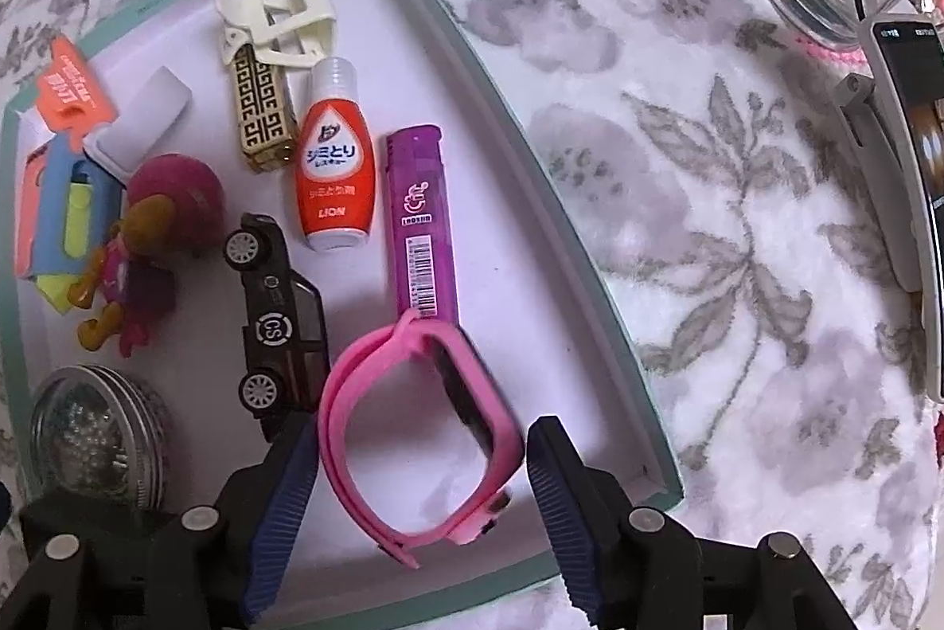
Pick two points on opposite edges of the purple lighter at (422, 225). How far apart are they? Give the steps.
Physical size ≈ 2.1 cm
Edges: (386, 229), (449, 223)
Size in the image = √((449 − 386)² + (229 − 223)²) = 63 px
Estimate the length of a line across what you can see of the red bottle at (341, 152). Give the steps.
Physical size ≈ 2.7 cm
Edges: (295, 156), (373, 150)
Size in the image = √((373 − 295)² + (156 − 150)²) = 78 px
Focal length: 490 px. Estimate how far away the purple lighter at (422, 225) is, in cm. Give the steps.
Depth = focal length × physical size / size in the image = 490 × 2.1 / 63 = 16.3 cm
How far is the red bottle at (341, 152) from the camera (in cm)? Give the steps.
Depth = focal length × physical size / size in the image = 490 × 2.7 / 78 = 17.0 cm
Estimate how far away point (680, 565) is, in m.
0.062
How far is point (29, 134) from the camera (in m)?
0.210
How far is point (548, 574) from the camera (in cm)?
12.3
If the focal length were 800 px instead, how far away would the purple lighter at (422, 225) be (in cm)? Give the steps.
Depth = focal length × physical size / size in the image = 800 × 2.1 / 63 = 26.7 cm
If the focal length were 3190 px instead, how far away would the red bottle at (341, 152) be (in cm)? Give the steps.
Depth = focal length × physical size / size in the image = 3190 × 2.7 / 78 = 110.4 cm
